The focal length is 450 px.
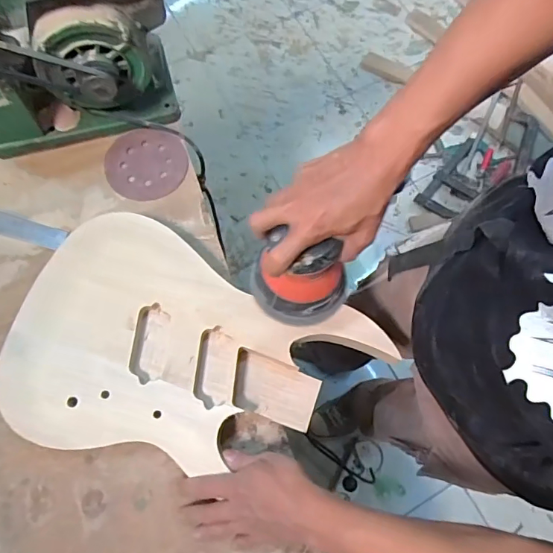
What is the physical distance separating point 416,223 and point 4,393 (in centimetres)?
120.0

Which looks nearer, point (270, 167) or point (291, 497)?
point (291, 497)

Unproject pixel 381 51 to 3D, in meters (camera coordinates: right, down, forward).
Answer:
(0.381, -0.812, 1.634)

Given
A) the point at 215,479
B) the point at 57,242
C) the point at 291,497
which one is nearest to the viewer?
the point at 291,497

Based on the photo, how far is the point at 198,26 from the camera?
1.575 metres

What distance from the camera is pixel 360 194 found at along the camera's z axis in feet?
1.357

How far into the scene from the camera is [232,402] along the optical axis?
0.541 m

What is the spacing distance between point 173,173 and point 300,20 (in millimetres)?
1262

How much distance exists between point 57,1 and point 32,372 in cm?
41.4

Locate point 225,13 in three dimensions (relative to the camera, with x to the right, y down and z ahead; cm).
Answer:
(-18.2, -94.0, 161.4)

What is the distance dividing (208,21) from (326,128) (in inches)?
22.58

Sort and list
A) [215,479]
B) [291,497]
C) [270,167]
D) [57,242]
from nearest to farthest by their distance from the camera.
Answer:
[291,497] < [215,479] < [57,242] < [270,167]

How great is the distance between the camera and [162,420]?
0.514 m

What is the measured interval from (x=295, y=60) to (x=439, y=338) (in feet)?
4.544

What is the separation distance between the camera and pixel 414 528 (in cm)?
36.1

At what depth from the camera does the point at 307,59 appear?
157.9 cm

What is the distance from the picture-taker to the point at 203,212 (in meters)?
0.645

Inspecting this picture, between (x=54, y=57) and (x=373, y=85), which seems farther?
(x=373, y=85)

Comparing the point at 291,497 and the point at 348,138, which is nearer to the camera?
the point at 291,497

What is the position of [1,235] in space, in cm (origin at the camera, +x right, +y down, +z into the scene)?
(-37.4, -5.5, 61.6)

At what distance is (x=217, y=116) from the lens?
58.97 inches

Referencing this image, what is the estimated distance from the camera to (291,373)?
56.5 centimetres

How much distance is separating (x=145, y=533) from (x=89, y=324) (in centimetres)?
25.2
